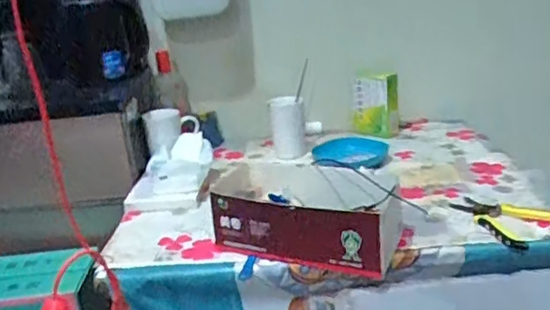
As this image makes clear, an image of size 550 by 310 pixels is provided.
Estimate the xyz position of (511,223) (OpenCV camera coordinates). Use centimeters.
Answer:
(34.8, 10.1, 84.2)

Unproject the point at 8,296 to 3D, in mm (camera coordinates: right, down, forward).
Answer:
(-414, 220, 888)

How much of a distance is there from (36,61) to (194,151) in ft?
1.097

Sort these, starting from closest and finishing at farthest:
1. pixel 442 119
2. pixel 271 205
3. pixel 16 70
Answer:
pixel 271 205 → pixel 16 70 → pixel 442 119

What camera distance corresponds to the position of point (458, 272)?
2.683 feet

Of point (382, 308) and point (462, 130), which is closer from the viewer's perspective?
point (382, 308)

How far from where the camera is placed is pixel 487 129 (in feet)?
4.253

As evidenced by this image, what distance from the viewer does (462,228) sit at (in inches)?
32.98

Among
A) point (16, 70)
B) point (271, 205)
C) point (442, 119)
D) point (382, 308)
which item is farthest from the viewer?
point (442, 119)

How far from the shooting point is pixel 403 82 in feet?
3.647

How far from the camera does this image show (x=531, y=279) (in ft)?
2.707

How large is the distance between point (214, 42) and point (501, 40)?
0.592 m

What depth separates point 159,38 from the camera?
1244mm

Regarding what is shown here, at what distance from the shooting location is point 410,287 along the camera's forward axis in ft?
2.729

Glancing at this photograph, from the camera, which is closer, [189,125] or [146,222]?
[146,222]

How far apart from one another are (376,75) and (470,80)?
0.177 meters

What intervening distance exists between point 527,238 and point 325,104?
1.799 feet

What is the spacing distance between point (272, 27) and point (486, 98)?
18.13 inches

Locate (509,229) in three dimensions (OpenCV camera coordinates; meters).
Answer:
(0.340, 0.109, 0.829)

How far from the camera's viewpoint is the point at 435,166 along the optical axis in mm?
1043

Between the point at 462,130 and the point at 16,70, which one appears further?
the point at 462,130

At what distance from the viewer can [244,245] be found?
2.656 ft

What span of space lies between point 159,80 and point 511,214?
71.1 cm
